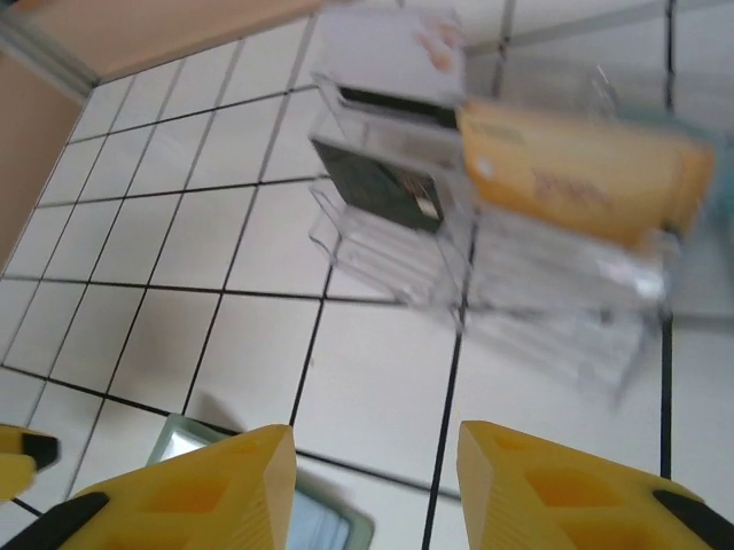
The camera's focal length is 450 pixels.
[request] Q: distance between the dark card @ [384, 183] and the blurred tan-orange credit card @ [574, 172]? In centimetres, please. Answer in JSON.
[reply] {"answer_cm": 10.0}
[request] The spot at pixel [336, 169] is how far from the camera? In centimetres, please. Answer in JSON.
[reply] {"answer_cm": 26.7}
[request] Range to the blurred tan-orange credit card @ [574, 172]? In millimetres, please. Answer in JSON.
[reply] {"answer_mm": 173}
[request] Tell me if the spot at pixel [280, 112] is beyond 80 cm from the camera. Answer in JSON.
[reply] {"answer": false}
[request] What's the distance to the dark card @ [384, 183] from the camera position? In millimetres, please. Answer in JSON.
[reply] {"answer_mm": 244}
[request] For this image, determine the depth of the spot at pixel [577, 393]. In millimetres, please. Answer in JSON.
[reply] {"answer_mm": 217}
